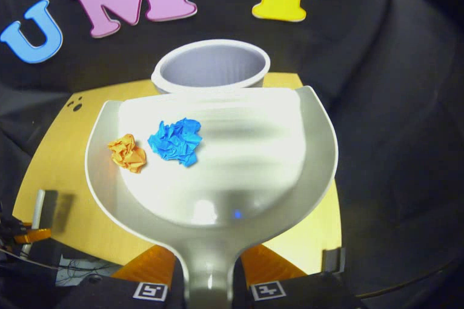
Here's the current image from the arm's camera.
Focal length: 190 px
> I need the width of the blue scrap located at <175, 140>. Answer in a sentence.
From the image, the width of the blue scrap located at <175, 140> is estimated at 1.7 inches.
